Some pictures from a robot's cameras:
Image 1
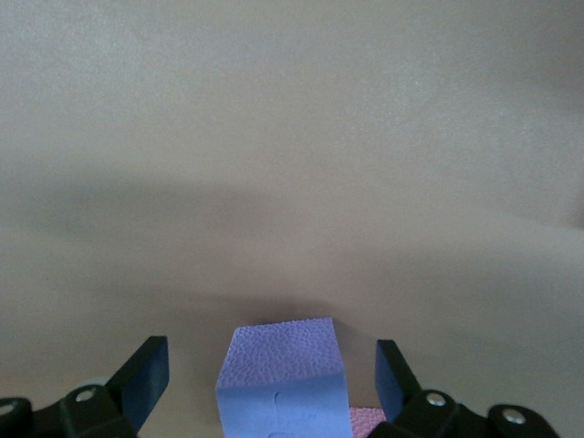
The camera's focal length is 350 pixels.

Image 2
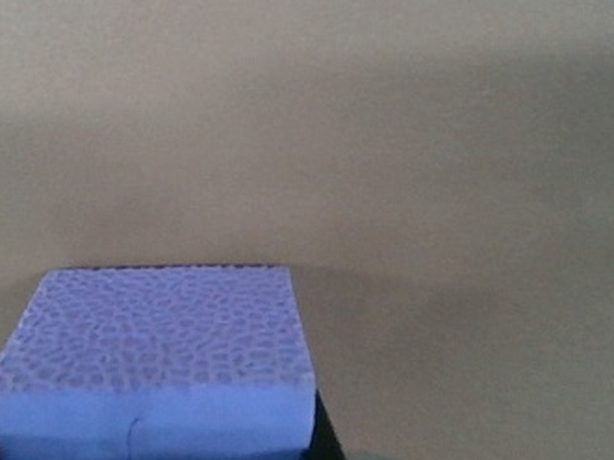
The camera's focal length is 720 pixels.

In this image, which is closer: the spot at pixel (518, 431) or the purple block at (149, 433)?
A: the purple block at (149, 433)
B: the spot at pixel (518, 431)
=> A
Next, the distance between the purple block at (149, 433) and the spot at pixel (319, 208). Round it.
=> 3 inches
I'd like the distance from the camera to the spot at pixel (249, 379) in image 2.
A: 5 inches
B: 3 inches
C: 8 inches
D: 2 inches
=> A
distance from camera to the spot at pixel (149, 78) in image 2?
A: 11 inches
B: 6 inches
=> B
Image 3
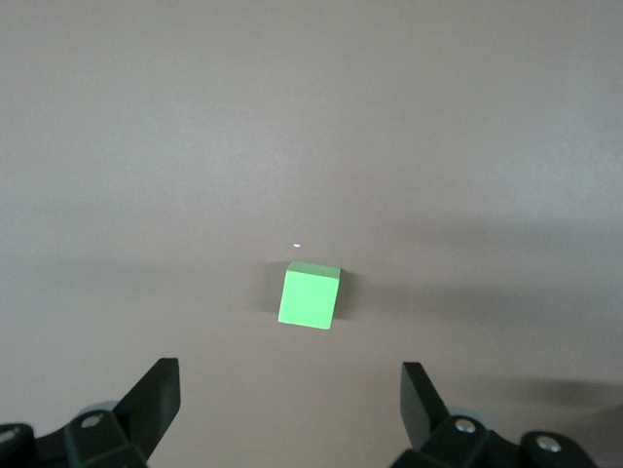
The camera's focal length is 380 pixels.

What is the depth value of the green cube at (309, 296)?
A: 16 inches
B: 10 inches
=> A
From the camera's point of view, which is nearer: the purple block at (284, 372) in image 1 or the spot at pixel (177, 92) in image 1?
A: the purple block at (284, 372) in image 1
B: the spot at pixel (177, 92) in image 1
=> A
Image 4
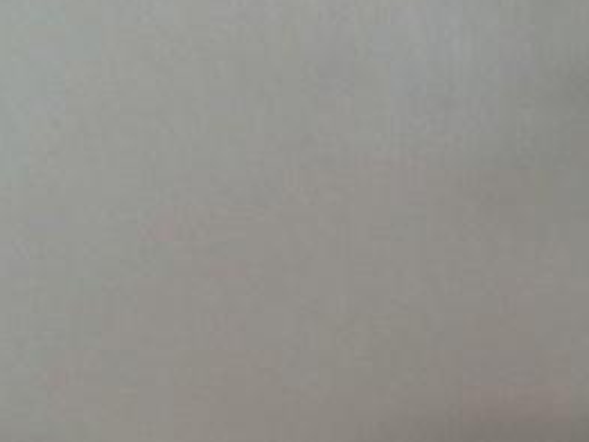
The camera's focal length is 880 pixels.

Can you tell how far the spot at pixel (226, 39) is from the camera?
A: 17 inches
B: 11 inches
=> B
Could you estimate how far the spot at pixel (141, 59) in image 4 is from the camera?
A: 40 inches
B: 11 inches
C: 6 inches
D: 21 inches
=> B
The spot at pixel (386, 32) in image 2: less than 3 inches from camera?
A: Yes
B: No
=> B
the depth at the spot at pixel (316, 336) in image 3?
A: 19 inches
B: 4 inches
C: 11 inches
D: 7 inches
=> A
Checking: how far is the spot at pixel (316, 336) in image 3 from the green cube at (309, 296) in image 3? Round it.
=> 4 inches
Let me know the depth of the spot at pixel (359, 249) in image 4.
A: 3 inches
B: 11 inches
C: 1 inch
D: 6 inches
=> B
